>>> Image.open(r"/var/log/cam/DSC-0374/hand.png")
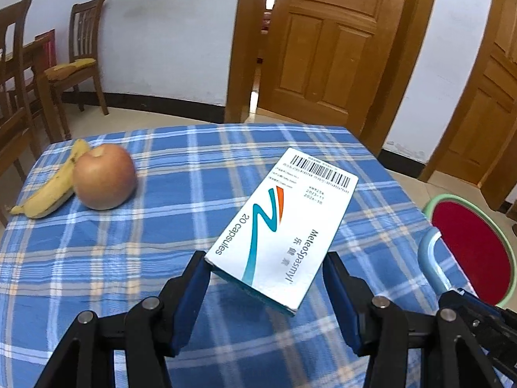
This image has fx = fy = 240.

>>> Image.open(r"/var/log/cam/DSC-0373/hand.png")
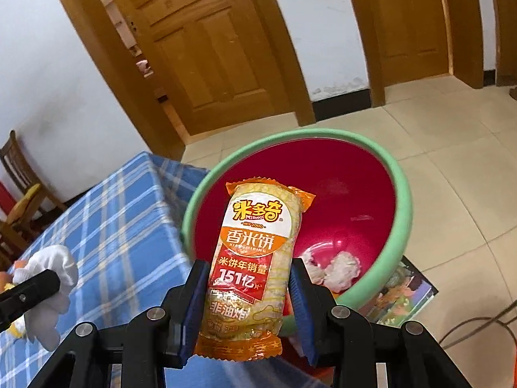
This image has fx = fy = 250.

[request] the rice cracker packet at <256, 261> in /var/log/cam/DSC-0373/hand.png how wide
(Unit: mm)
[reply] Around 37 mm.
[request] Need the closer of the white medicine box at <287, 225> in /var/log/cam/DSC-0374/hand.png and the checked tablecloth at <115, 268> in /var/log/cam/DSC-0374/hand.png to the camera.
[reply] The white medicine box.
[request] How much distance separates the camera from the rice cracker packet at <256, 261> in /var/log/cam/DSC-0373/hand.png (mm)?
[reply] Around 110 mm.
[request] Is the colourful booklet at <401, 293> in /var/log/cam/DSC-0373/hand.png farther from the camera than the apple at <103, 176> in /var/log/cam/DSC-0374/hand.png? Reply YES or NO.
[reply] YES.
